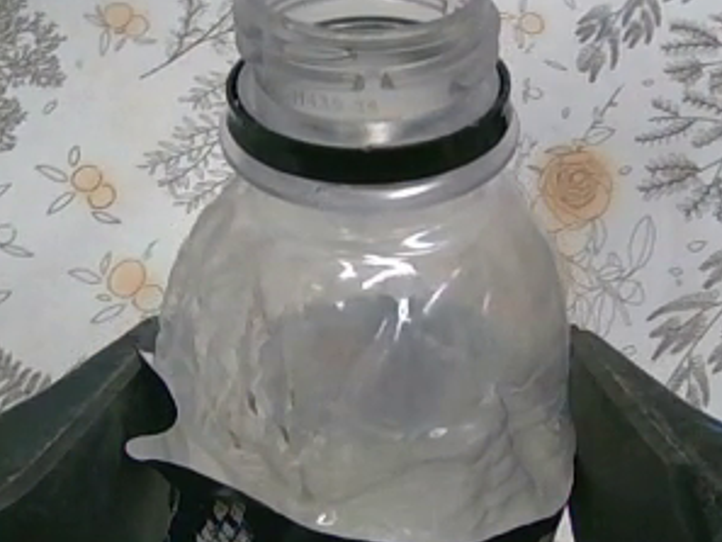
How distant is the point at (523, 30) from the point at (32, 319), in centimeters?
19.9cm
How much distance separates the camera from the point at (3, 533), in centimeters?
8.0cm
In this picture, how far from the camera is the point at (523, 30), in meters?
0.349m
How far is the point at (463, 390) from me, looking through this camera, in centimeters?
9.8cm
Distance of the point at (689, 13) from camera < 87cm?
Yes
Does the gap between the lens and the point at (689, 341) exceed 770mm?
No
